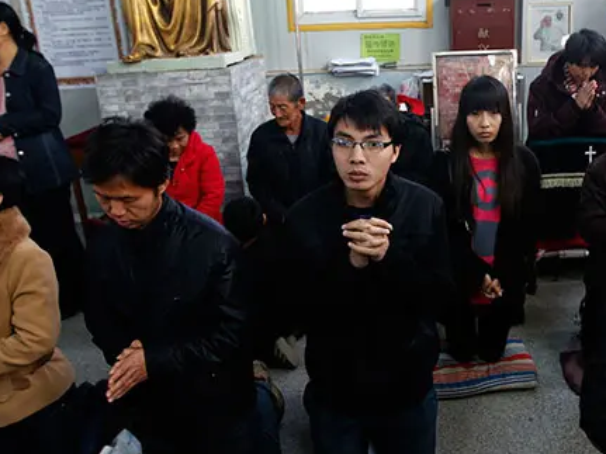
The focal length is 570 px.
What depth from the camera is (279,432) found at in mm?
2664

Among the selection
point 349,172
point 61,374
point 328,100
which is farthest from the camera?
point 328,100

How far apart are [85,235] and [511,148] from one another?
365 centimetres

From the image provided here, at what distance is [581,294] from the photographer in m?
3.69

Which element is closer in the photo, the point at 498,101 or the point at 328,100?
the point at 498,101

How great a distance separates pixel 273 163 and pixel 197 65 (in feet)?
4.08

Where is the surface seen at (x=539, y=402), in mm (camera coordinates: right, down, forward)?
(1165, 859, 2714)

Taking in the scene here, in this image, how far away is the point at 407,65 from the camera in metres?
5.74

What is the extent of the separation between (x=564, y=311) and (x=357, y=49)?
3431mm

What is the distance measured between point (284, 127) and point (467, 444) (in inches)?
80.3

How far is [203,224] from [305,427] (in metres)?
1.25

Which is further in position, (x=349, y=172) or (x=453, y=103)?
(x=453, y=103)

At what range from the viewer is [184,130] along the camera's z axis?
3.37 metres

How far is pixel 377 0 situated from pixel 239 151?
249 centimetres

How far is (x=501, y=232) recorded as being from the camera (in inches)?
110

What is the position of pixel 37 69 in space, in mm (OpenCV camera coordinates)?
(-1582, -962, 3642)

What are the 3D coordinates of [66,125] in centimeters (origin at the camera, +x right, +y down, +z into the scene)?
(-239, -106, 619)

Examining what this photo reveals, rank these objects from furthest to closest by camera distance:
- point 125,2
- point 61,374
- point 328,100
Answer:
1. point 328,100
2. point 125,2
3. point 61,374

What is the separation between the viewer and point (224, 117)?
432 cm

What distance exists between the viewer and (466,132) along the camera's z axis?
2.74 m

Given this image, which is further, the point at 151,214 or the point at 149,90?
the point at 149,90

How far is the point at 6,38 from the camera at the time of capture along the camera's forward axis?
11.6ft

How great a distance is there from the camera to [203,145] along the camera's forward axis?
11.7 feet
